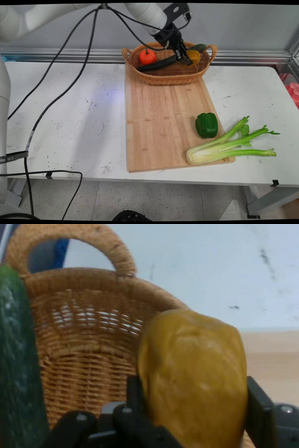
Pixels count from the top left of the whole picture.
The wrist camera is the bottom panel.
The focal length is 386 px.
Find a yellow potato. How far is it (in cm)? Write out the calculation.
Pixel: (193, 379)
Endpoints: (142, 381), (245, 381)
Apparent size = 245 - 142 = 103 px
Actual size ≈ 4.2 cm
Depth = focal length · actual size / apparent size = 386 · 4.2 / 103 = 15.7 cm
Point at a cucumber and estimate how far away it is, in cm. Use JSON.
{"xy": [14, 371], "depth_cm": 27.4}
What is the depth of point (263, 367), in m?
0.346
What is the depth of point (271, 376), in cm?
34.0
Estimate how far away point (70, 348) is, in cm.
36.3
